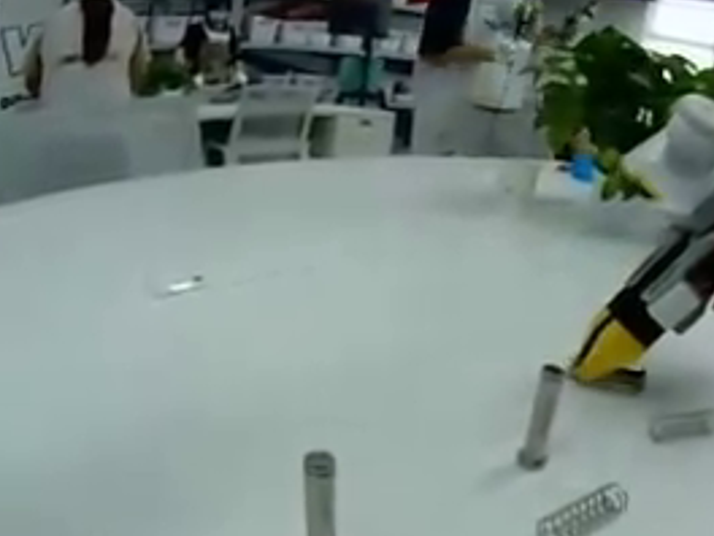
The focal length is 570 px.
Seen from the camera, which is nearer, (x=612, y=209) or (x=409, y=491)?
(x=409, y=491)

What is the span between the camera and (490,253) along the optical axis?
65.7 centimetres

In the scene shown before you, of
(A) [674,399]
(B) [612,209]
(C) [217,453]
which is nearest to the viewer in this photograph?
(C) [217,453]

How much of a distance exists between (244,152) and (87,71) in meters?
1.14

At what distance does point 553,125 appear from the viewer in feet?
2.82

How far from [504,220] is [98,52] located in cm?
181.1

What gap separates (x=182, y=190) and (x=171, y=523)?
776 millimetres

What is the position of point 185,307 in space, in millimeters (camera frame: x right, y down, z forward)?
(-146, 27, 470)

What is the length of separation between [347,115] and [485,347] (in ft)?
9.35

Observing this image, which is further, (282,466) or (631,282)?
(631,282)

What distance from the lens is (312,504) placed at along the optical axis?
198 millimetres

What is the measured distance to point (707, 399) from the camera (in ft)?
1.16

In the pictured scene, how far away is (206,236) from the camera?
66.8 cm

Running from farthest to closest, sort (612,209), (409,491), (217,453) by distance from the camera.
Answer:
(612,209), (217,453), (409,491)

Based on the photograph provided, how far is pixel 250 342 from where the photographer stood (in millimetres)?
412

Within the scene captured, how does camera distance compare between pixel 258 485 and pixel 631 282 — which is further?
pixel 631 282

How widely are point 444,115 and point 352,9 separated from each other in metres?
2.56

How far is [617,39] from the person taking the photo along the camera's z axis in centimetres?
79.3

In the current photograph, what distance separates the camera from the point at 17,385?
346 mm

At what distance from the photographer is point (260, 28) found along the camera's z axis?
467.9cm

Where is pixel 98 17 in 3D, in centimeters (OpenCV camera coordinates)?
(-101.8, -97.5, 187.8)

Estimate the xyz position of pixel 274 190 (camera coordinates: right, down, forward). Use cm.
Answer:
(-13.6, -12.7, 92.5)

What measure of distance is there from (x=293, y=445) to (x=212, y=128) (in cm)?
287.0
